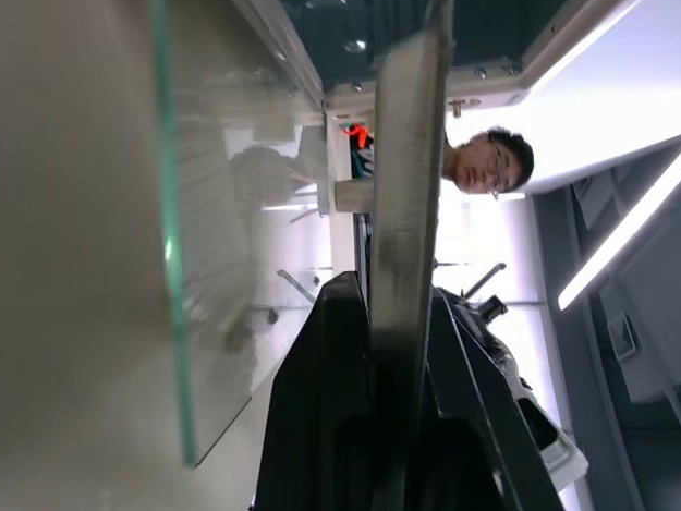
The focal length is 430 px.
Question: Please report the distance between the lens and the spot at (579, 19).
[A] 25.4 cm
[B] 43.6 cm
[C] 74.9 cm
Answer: A

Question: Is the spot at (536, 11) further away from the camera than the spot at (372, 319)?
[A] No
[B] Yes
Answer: B

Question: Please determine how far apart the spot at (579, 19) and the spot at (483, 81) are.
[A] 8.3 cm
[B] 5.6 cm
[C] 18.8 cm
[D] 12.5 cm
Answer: A

